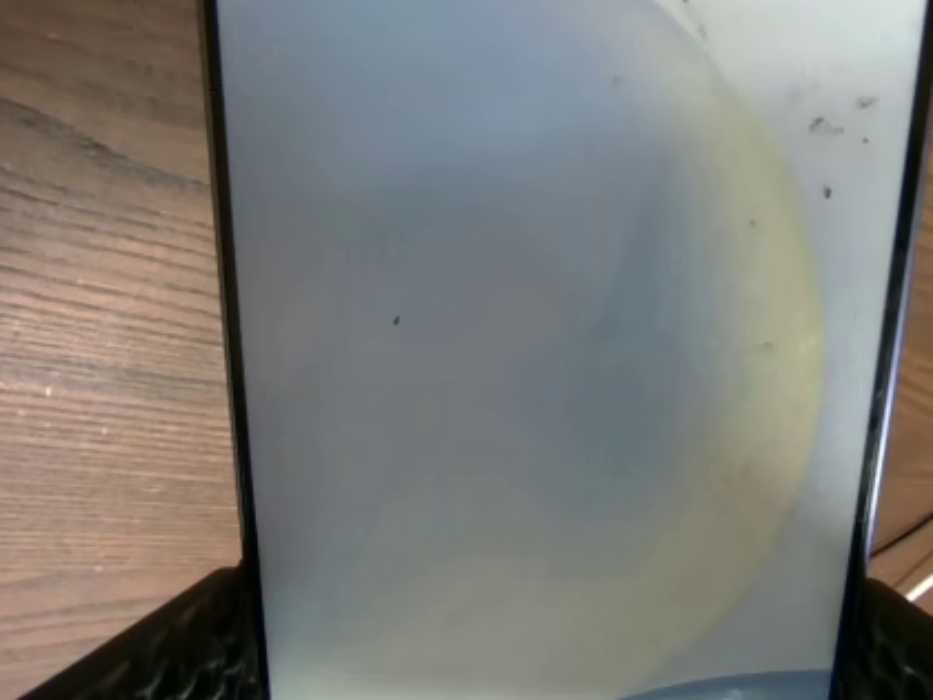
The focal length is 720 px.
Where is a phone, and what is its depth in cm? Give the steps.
Pixel: (567, 152)
Edges: (229, 353), (896, 353)
Apparent size = 896 - 229 = 667 px
Actual size ≈ 7.5 cm
Depth = focal length · actual size / apparent size = 720 · 7.5 / 667 = 8.1 cm
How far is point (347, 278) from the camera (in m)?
0.077
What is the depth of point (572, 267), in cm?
7.8
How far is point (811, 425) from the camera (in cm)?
8.3
